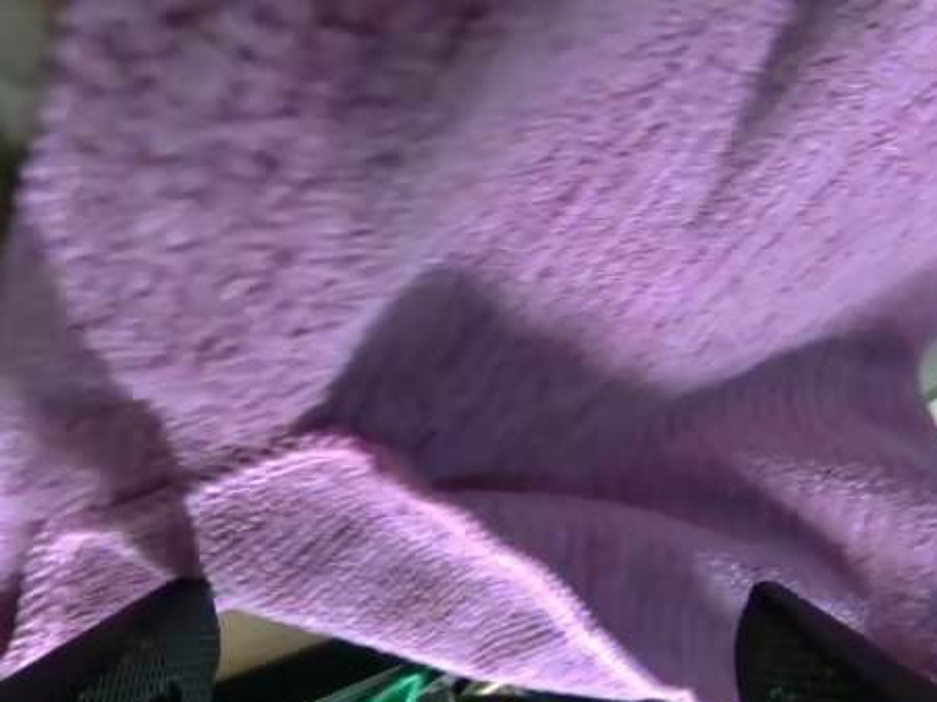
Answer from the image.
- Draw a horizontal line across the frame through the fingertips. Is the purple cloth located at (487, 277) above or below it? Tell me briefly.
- In the frame, the purple cloth located at (487, 277) is above the fingertips.
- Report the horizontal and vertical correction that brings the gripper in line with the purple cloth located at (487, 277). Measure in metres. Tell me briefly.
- It needs 0.003 m right and 0.040 m up.
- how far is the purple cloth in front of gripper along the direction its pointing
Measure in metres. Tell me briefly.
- The purple cloth is 0.030 m ahead.
